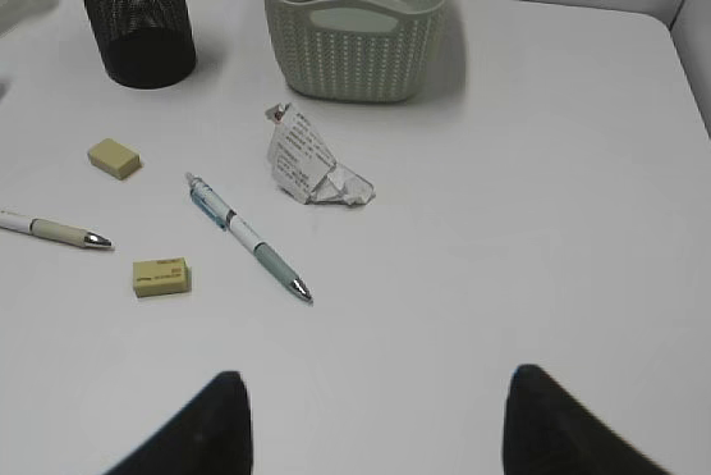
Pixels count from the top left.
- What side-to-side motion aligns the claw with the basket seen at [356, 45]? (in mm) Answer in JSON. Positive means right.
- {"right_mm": -12}
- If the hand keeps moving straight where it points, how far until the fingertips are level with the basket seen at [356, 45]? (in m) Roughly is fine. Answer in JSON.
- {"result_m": 0.42}
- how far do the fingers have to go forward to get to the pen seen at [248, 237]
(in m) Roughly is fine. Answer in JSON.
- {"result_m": 0.30}
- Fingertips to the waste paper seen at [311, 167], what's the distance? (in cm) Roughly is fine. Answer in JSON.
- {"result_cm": 35}
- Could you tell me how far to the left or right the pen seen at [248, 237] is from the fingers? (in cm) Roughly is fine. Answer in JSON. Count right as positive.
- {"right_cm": -9}
